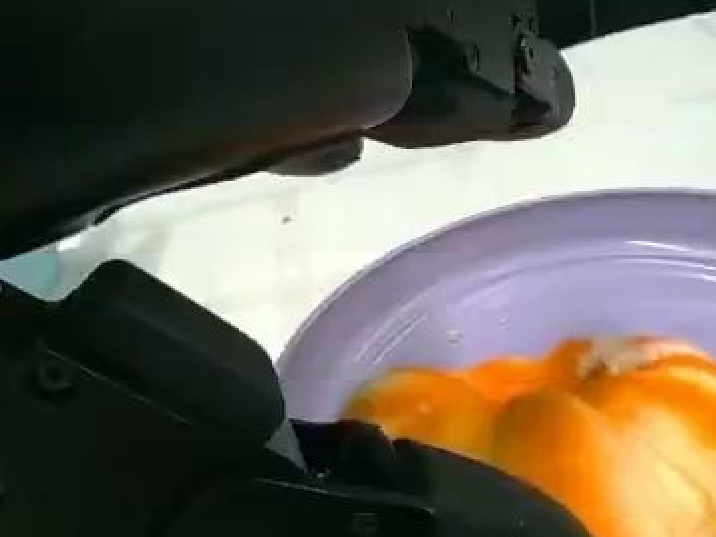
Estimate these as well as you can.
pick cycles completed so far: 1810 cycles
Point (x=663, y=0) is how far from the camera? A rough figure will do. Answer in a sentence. I'd estimate 30 inches.
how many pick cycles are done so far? 1810 cycles
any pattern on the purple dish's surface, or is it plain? plain, with glossy highlights
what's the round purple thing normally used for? holding or serving food
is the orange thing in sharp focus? no, it's blurry
